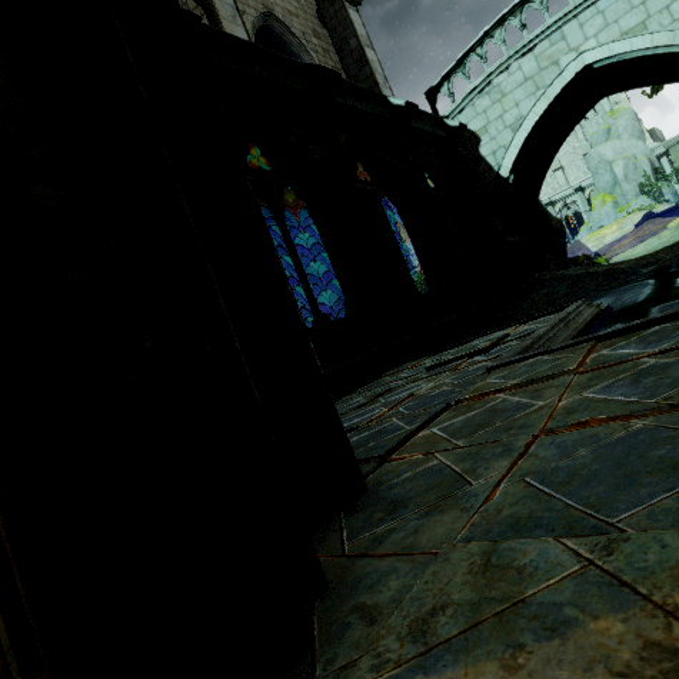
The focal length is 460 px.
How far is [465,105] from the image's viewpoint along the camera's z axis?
44.6ft

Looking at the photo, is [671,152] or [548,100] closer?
[548,100]

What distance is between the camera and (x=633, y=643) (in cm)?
65

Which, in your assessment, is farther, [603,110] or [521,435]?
[603,110]

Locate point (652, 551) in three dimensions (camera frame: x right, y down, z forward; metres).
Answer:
(0.57, 0.38, 0.81)

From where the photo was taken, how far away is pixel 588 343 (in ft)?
9.56

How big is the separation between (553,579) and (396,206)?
10.9 m

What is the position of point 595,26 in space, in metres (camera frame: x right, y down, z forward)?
(6.82, -8.33, 11.01)

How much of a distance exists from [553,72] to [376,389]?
11.5 meters

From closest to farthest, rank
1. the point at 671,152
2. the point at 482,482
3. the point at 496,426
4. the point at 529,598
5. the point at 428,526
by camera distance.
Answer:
1. the point at 529,598
2. the point at 428,526
3. the point at 482,482
4. the point at 496,426
5. the point at 671,152

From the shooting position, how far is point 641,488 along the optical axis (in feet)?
3.55

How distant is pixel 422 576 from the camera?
1.08 m

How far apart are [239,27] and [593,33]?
9.20 metres

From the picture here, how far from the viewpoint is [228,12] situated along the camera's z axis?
1054 centimetres

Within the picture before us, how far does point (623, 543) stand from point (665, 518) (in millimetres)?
146

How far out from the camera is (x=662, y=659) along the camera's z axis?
24.0 inches

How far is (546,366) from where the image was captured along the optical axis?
276cm

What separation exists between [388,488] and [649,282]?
8.13m

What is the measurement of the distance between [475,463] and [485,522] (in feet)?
1.67

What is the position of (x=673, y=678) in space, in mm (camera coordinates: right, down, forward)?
(428, 428, 580)

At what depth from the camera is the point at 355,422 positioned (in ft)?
12.3

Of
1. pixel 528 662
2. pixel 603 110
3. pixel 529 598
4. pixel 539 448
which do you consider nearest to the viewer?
pixel 528 662

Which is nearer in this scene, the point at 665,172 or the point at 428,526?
the point at 428,526
